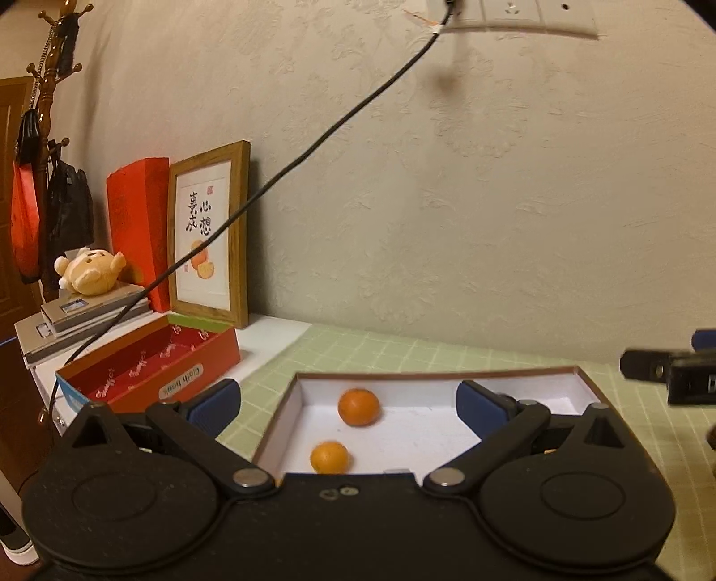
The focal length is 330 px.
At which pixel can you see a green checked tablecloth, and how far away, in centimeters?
(402, 352), 47.0 centimeters

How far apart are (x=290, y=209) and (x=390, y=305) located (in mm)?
247

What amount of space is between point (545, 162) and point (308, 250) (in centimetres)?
41.8

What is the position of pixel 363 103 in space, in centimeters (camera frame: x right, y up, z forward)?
(1.3, 23.0, 33.9)

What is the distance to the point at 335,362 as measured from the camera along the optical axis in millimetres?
461

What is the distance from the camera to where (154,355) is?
1.620 feet

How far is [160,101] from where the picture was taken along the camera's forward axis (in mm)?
652

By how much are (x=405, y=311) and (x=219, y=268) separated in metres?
0.36

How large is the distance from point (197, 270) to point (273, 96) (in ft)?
1.24

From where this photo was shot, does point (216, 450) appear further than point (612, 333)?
No

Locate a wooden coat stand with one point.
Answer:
(45, 90)

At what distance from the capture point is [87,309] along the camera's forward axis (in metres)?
0.56

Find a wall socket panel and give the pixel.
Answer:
(514,14)

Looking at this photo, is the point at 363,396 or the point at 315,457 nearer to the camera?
the point at 315,457

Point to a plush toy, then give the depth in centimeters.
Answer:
(90,270), 60.5 centimeters

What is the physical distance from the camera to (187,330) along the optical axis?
1.678 ft

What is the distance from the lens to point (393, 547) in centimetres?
4.3

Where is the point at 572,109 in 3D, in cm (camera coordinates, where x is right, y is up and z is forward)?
(30.4, 26.6, 32.7)

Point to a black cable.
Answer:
(316, 146)

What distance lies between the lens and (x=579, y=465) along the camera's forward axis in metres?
0.06

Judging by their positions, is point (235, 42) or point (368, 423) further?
point (235, 42)

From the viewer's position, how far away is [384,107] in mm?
447
